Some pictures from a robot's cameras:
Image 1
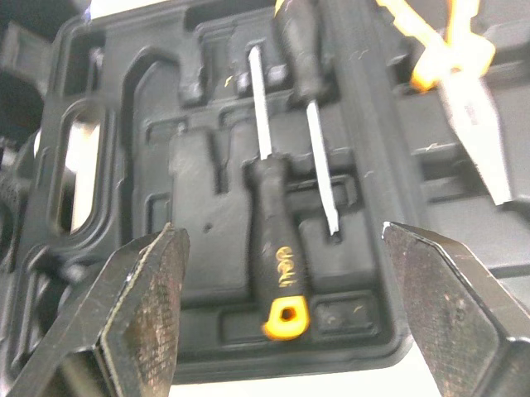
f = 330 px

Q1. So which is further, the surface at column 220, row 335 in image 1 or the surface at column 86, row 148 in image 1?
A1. the surface at column 86, row 148 in image 1

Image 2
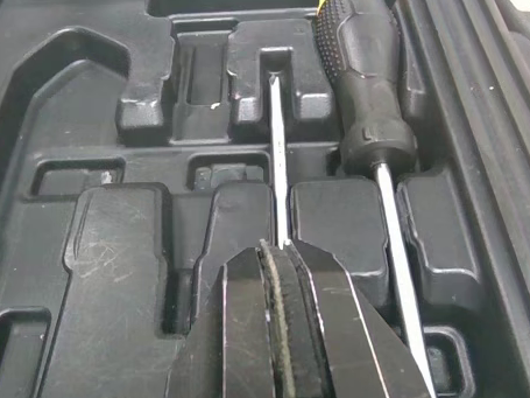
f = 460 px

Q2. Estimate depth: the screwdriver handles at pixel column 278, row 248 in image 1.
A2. 14.7 centimeters

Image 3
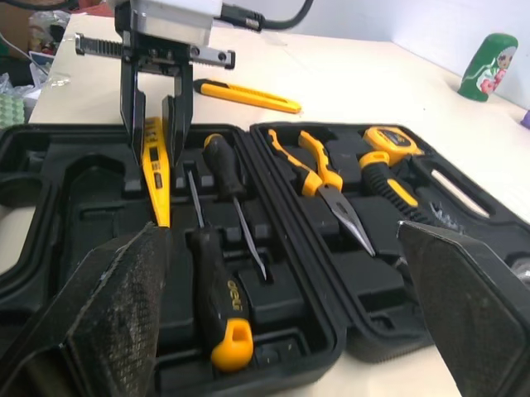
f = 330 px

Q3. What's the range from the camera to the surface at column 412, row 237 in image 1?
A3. 8.4 centimeters

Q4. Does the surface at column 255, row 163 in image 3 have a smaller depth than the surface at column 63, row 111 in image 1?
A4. no

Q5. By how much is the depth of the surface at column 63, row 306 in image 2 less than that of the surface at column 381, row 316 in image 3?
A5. 7.8 centimeters

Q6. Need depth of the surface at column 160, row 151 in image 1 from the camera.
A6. 19.9 centimeters

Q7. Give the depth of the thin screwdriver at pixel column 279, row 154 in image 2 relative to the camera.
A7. 13.1 centimeters

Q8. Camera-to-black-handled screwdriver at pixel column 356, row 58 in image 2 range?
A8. 14.1 centimeters

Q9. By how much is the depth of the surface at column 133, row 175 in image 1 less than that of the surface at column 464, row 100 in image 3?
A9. 39.4 centimeters

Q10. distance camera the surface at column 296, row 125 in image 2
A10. 14.2 centimeters

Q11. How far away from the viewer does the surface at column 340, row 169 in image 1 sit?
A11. 16.6 centimeters

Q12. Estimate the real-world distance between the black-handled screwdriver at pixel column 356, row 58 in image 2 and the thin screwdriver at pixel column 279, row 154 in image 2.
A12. 3.9 centimeters

